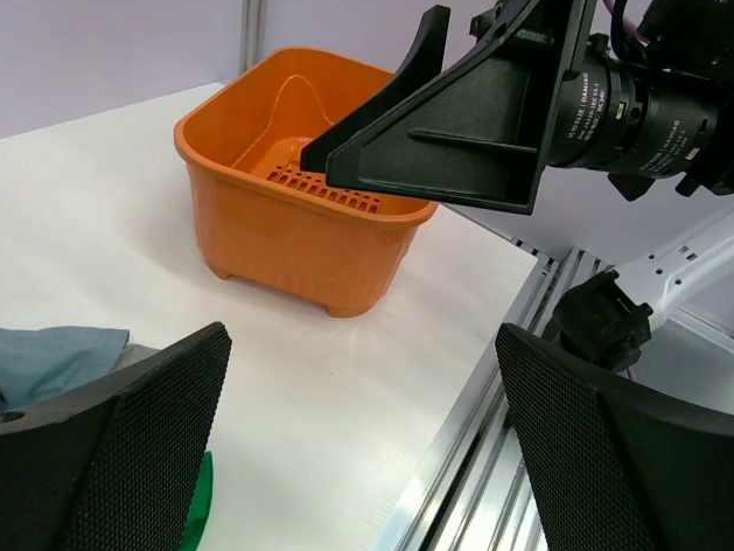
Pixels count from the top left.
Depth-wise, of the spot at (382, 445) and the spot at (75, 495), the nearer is the spot at (75, 495).
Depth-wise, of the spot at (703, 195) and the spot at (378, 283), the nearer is the spot at (378, 283).
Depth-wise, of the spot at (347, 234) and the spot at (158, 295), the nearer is the spot at (347, 234).
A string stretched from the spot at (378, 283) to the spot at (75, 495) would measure 17.3 inches.
